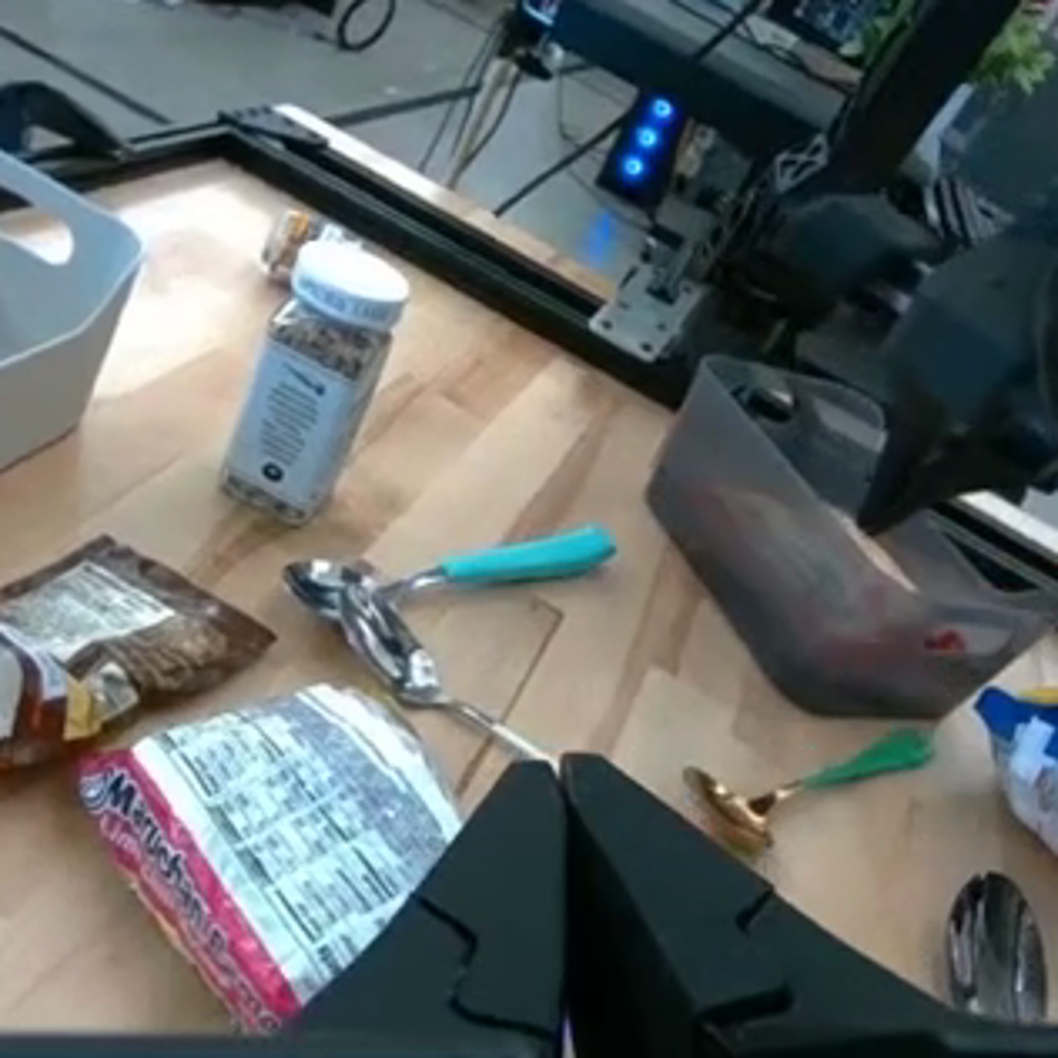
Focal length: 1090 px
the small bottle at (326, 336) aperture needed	1.8 inches
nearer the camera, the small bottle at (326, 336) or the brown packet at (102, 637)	the brown packet
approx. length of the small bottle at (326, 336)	4.4 inches
